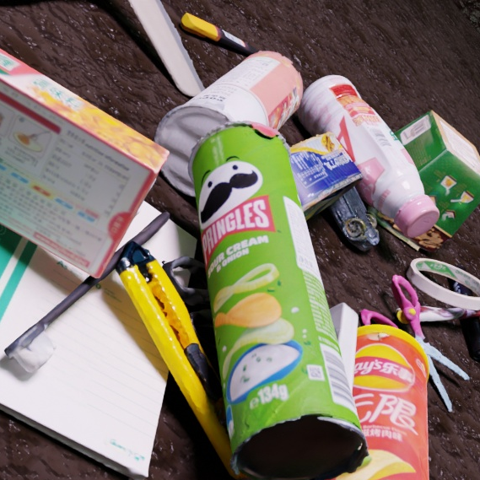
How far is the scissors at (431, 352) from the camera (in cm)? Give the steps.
Edges: (360, 315), (453, 409)
Physical size across the line of sight ≈ 11.7 cm
Size in pixels = √((453 - 360)² + (409 - 315)²) = 132 px
Focal length ≈ 770 px
Distance from the camera = focal length · physical size / size in pixels = 770 · 11.7 / 132 = 68.2 cm
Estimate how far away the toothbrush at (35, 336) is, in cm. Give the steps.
Edges: (9, 358), (169, 218)
Physical size across the line of sight ≈ 11.9 cm
Size in pixels = √((169 - 9)² + (358 - 218)²) = 213 px
Distance from the camera = focal length · physical size / size in pixels = 770 · 11.9 / 213 = 43.0 cm
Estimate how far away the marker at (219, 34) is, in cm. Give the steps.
Edges: (180, 19), (254, 53)
Physical size across the line of sight ≈ 8.6 cm
Size in pixels = √((254 - 180)² + (53 - 19)²) = 81 px
Distance from the camera = focal length · physical size / size in pixels = 770 · 8.6 / 81 = 81.8 cm
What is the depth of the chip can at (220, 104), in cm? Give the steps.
Edges: (161, 170), (293, 65)
Physical size across the line of sight ≈ 14.2 cm
Size in pixels = √((293 - 161)² + (170 - 65)²) = 169 px
Distance from the camera = focal length · physical size / size in pixels = 770 · 14.2 / 169 = 64.7 cm
